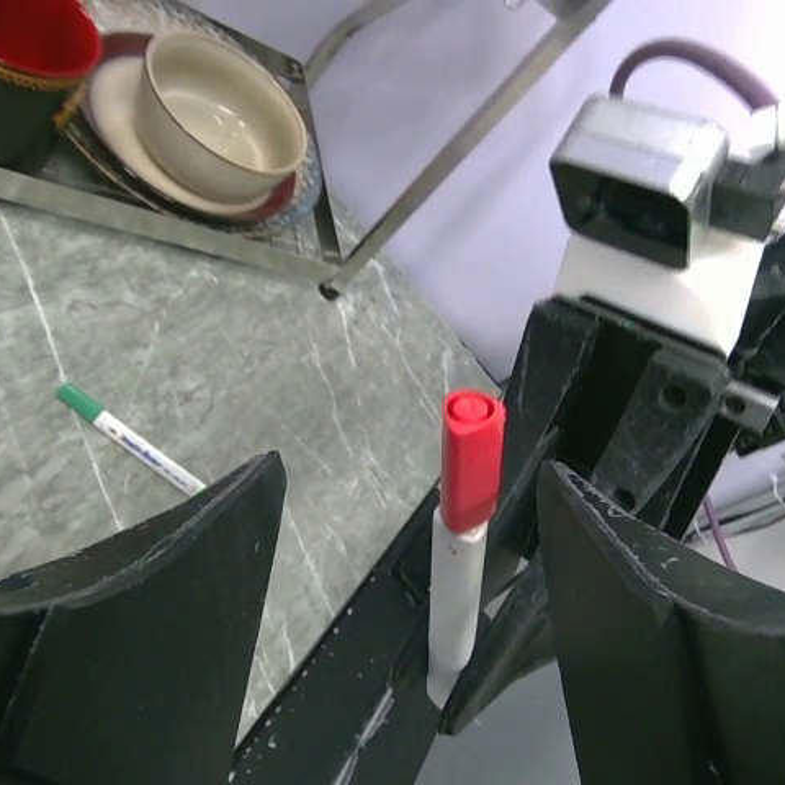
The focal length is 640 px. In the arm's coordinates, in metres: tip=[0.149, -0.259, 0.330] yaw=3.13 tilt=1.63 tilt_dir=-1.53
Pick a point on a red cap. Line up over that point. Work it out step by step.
Red cap: at (473, 416)
Spot straight below the gripper: (24, 753)
Error right in the image ~ -0.009 m, ignoring height (the point only appears right of the landing spot because of the viewpoint)
Error up in the image ~ -0.008 m, ignoring height (the point only appears above the landing spot because of the viewpoint)
Image right, in the arm's axes = (cos(yaw), sin(yaw)) = (cos(3.13), sin(3.13)) = (-1.000, 0.012)
Image up, in the arm's axes = (-sin(yaw), cos(yaw)) = (-0.012, -1.000)
Move = error right * image right + error up * image up = -0.009 * (-1.000, 0.012) + (-0.008) * (-0.012, -1.000) = (0.009, 0.008) m
Goal = tip + move = (0.149, -0.259) + (0.009, 0.008) = (0.158, -0.251) m
Length of the move = sqrt(0.009**2 + 0.008**2) = 0.012 m
Lined up before the move (within 0.02 m)? 0.012 < 0.02, so yes
